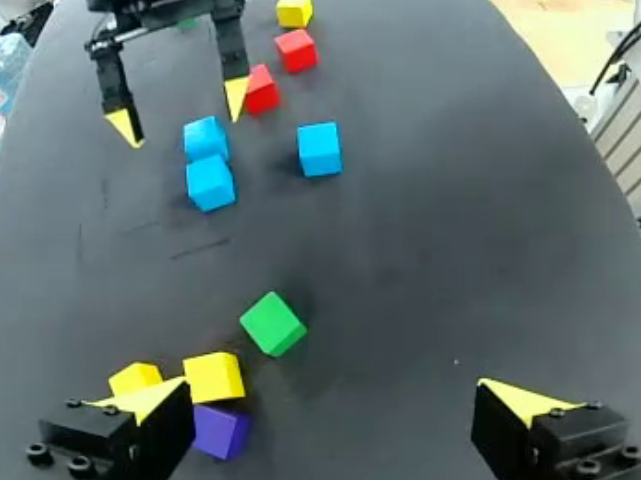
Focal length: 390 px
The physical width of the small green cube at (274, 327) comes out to 31 millimetres.
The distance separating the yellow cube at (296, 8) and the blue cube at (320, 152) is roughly 199 millimetres.
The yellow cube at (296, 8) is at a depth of 362 millimetres.
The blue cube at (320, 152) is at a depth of 289 millimetres.
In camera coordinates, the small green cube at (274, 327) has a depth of 246 millimetres.
